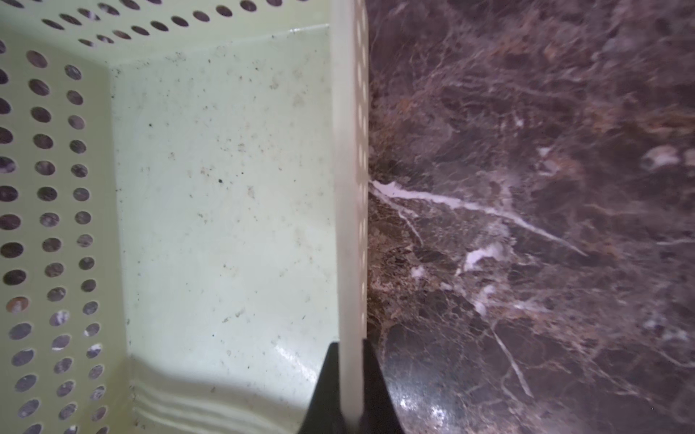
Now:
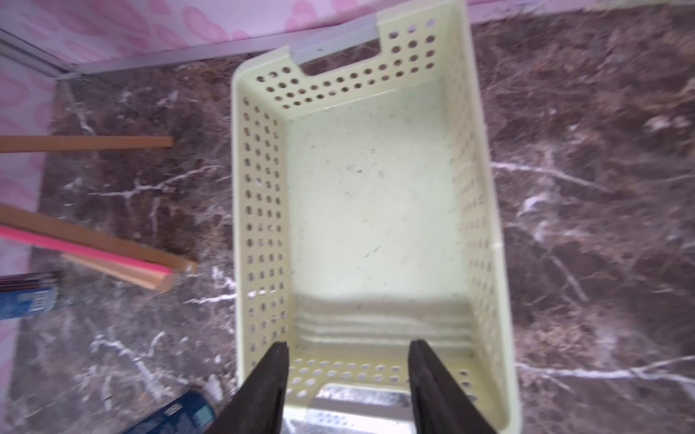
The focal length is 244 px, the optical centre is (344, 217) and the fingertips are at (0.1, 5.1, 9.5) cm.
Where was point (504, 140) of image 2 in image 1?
[446, 162]
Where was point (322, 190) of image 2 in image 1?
[164, 203]
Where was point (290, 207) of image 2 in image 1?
[120, 222]
